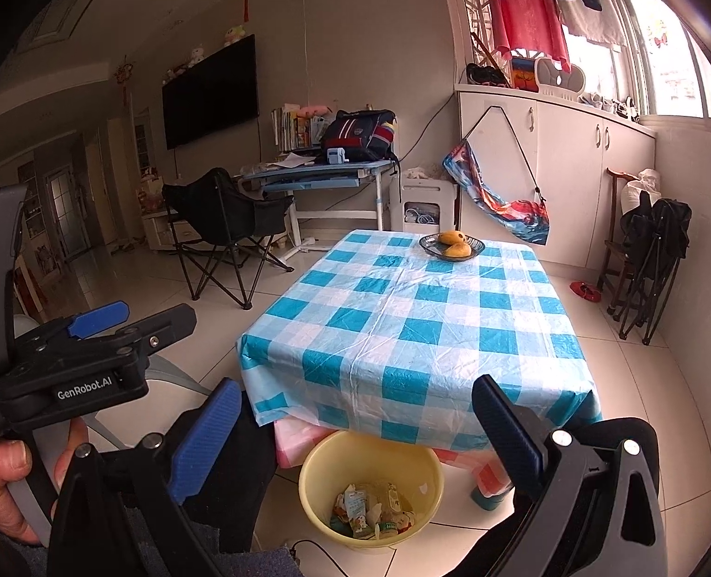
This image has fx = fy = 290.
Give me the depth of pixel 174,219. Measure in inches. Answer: 77.8 in
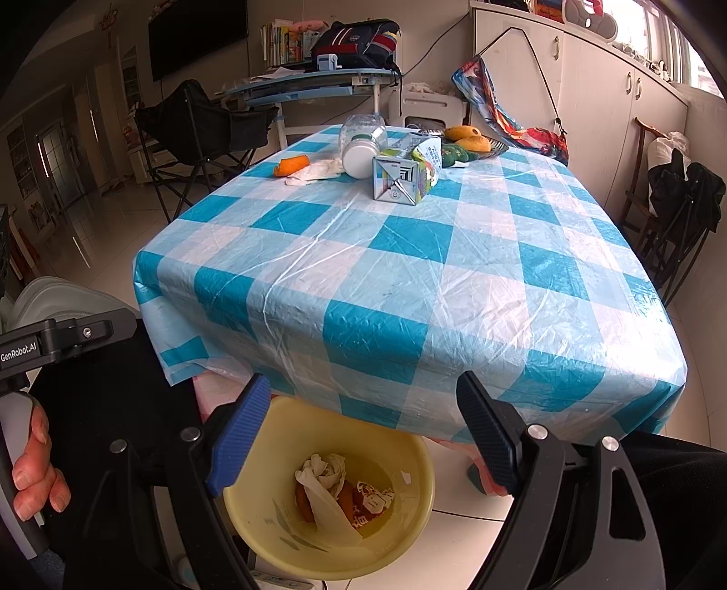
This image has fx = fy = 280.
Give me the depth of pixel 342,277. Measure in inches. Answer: 6.5 in
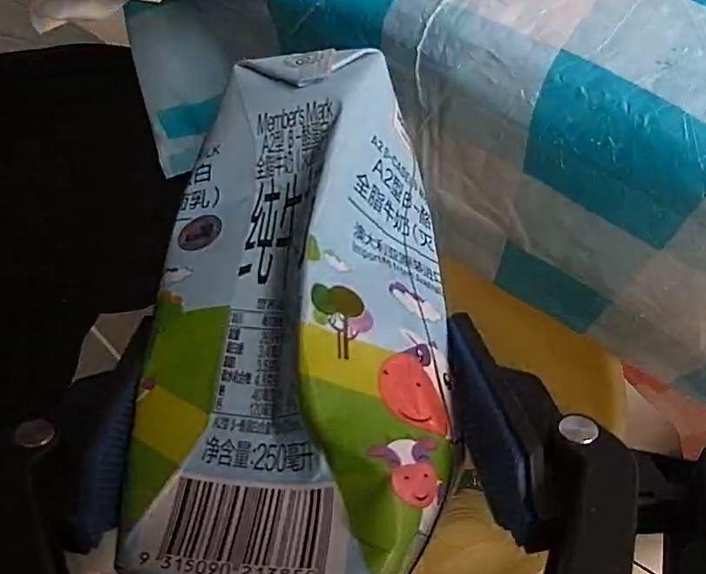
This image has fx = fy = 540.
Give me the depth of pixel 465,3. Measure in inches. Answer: 5.5 in
